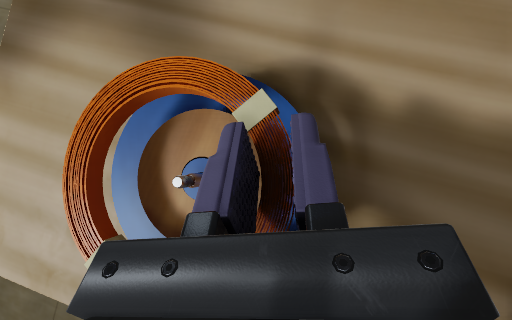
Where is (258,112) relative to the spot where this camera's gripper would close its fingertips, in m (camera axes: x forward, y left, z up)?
(0.010, 0.008, 0.020)

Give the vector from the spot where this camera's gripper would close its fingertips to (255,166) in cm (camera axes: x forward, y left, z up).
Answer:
(0.5, 0.9, -1.0)

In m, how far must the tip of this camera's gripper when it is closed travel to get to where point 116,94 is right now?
0.106

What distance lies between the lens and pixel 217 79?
0.491ft

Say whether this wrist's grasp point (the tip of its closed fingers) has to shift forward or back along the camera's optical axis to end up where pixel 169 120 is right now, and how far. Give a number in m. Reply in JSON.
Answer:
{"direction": "forward", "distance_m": 0.069}

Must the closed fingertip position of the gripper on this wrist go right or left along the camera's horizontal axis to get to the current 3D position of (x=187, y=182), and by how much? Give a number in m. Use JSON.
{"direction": "left", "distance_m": 0.052}

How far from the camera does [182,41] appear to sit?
25.4 cm

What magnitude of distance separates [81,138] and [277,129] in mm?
126

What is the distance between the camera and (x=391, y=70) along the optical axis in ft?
0.727

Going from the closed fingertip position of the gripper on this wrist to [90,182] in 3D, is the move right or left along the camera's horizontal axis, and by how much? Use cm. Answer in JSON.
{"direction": "left", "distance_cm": 11.6}

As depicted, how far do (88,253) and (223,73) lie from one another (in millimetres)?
139

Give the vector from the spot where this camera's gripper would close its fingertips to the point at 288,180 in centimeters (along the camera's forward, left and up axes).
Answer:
(1.0, -0.9, -1.8)

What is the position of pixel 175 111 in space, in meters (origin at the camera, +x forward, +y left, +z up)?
(0.216, 0.067, 0.041)

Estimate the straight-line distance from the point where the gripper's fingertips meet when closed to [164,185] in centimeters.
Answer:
10.7

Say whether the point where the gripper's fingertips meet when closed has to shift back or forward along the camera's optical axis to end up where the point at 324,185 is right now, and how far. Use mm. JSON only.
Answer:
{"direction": "back", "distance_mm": 48}

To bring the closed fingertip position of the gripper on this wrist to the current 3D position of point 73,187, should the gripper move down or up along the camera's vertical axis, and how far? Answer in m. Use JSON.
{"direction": "down", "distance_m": 0.024}

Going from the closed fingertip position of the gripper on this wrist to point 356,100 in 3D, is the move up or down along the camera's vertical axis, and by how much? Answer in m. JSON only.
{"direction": "up", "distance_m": 0.046}

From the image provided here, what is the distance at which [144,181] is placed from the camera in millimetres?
201

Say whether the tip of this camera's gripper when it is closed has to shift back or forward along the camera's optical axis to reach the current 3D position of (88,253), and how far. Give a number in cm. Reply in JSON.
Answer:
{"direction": "forward", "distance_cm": 3.0}

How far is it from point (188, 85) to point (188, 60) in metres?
0.015
